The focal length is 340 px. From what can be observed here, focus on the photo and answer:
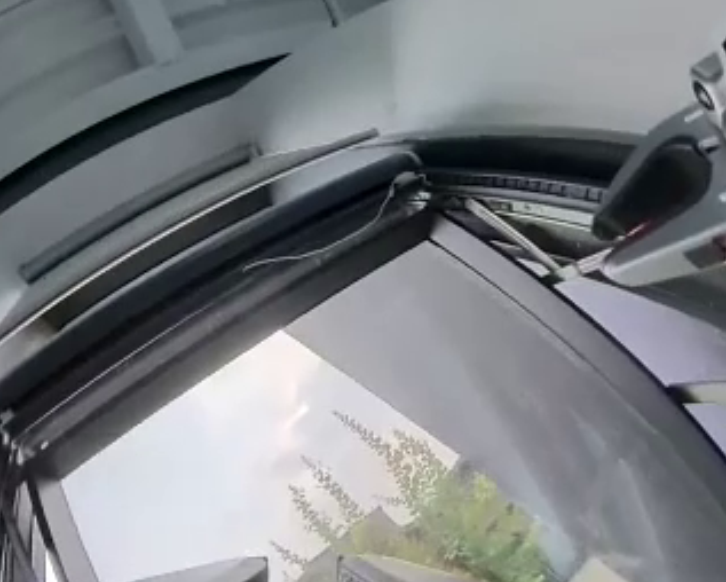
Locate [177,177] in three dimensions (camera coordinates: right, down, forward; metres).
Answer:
(-0.508, -0.344, 0.918)

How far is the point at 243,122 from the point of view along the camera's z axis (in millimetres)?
1009

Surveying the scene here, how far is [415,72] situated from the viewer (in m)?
0.53

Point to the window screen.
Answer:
(537, 386)

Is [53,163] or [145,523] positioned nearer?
[145,523]

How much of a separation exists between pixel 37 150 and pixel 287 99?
71.6 cm

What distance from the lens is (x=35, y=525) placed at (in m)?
0.20

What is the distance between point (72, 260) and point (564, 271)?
104.6 centimetres

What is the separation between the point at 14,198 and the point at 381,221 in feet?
3.52

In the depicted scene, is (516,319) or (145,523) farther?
(516,319)

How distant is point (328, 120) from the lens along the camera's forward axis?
0.74 m

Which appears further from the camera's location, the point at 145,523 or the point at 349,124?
the point at 349,124

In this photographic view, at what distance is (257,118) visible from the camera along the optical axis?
941mm

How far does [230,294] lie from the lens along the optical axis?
14.94 inches

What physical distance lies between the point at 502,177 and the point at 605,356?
0.851 ft

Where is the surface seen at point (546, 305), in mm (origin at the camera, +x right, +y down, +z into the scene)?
(249, 12, 460)

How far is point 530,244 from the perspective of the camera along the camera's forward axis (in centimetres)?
47.7

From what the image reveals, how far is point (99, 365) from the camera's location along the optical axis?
301 mm
